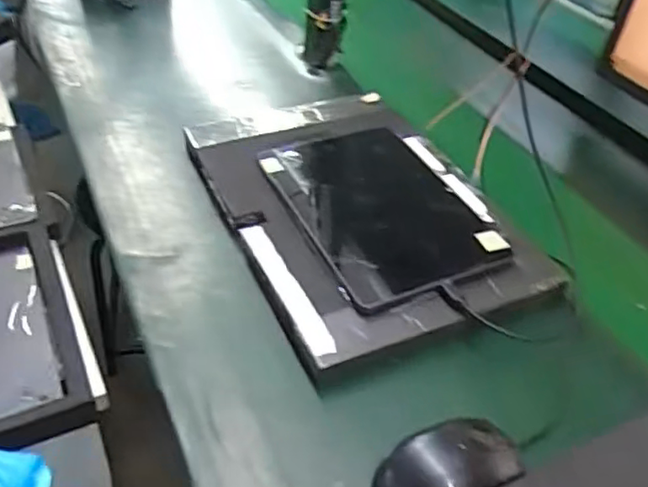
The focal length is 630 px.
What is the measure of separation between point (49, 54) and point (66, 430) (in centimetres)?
54.8

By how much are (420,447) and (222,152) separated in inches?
15.71

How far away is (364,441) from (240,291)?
17.5cm

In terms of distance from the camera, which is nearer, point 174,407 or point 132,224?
point 174,407

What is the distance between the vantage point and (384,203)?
0.635 meters

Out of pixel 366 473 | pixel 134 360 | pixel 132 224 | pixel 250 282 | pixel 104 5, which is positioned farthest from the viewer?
pixel 134 360

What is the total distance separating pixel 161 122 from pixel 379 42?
0.514 meters

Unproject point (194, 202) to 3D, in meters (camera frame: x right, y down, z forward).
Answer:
(-0.135, -0.043, 0.675)

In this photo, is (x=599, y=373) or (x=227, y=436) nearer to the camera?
(x=227, y=436)

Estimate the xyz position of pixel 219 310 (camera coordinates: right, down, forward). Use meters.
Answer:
(-0.091, 0.058, 0.561)

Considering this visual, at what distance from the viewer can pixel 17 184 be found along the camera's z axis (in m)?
0.803

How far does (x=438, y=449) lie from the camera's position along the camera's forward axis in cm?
45.0

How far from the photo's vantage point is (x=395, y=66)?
1186 millimetres

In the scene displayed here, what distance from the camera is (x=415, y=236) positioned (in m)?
0.591

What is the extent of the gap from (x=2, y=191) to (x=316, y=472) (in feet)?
1.799

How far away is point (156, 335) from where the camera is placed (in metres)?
0.543

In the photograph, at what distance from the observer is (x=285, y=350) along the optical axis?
522 millimetres

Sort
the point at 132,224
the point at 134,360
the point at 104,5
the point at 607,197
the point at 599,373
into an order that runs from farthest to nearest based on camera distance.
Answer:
the point at 134,360, the point at 104,5, the point at 607,197, the point at 132,224, the point at 599,373

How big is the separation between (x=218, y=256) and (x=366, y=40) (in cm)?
66.7

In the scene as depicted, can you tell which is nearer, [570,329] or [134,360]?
[570,329]

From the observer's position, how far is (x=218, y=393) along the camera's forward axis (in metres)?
0.498

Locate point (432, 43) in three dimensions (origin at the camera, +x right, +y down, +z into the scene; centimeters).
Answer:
(20.1, -36.9, 115.3)

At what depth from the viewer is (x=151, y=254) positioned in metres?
0.626
